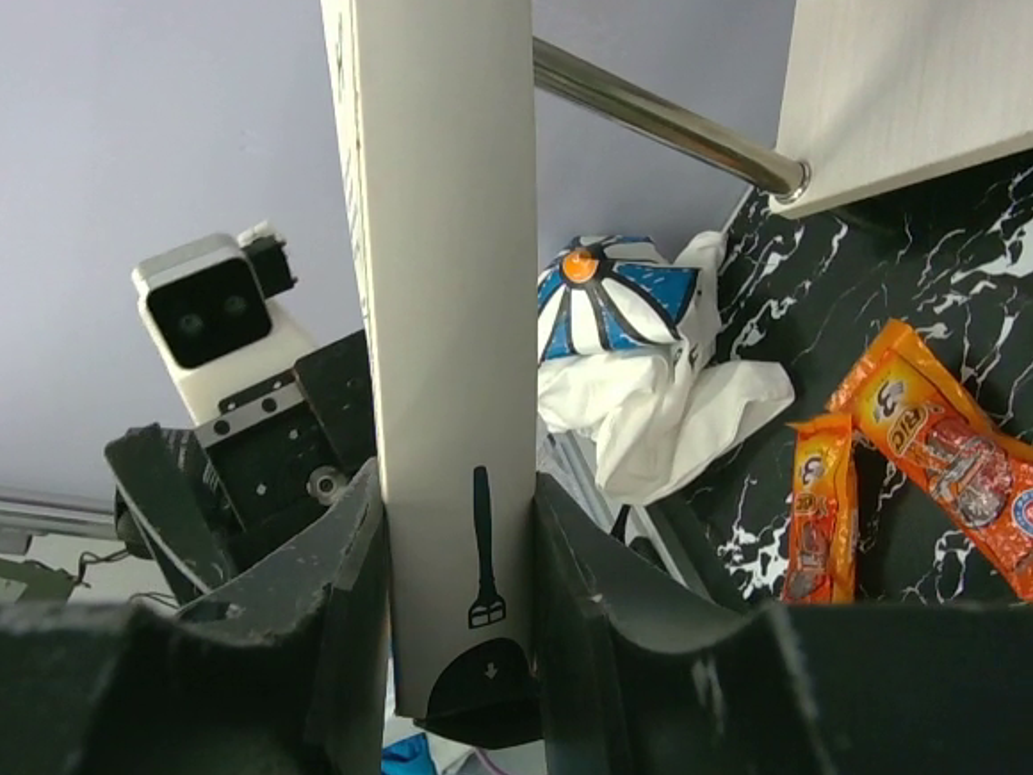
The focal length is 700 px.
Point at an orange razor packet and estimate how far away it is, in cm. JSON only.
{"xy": [900, 396], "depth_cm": 40.2}
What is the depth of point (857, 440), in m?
0.463
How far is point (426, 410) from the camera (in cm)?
11.8
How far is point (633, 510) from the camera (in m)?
0.658
